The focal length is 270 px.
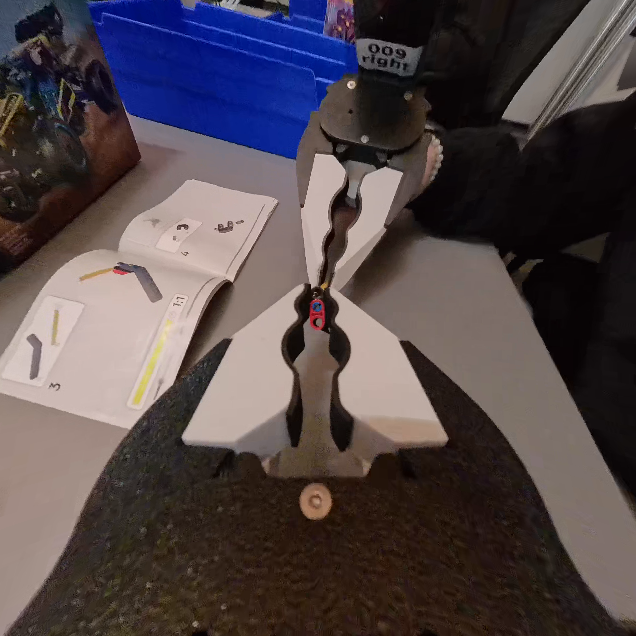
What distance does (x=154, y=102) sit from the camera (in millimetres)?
360

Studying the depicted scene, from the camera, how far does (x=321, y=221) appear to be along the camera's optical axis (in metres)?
0.185

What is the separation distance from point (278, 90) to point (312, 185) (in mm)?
218

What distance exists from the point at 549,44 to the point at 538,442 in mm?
1188

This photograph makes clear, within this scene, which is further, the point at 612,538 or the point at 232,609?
the point at 612,538

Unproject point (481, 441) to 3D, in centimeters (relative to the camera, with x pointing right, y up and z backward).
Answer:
(4.0, -3.0, -6.4)

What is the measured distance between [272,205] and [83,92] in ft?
0.592

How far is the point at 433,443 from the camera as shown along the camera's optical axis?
6.4 cm

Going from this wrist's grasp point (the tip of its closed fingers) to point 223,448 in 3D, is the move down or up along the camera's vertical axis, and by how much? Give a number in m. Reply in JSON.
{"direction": "down", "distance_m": 0.045}

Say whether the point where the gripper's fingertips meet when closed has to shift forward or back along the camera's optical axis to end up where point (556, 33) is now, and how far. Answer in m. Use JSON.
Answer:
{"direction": "forward", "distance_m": 0.618}

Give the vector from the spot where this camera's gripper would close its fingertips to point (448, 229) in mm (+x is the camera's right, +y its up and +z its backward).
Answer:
(156, 92, -168)

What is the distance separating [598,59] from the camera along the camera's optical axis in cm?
236.8

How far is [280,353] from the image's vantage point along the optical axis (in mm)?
90

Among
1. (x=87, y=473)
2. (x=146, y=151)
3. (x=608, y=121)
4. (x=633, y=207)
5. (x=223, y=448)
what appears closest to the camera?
(x=223, y=448)

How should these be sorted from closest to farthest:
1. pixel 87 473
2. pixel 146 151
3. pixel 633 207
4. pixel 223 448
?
pixel 223 448
pixel 87 473
pixel 633 207
pixel 146 151

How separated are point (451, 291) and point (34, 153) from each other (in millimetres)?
370

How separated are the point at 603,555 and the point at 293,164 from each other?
459 mm

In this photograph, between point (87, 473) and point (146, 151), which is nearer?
point (87, 473)

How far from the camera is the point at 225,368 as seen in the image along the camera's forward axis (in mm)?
84

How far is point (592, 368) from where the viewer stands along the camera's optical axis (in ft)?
0.760

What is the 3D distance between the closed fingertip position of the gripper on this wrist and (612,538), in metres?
0.231

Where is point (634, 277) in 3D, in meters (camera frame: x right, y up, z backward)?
(0.258, 0.033, -0.218)

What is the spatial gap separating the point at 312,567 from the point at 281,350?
0.190 ft

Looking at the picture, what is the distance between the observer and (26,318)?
0.171 metres

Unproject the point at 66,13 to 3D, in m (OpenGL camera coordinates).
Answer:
(-0.194, 0.235, -0.206)

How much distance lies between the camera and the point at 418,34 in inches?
5.73

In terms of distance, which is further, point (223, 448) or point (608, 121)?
point (608, 121)
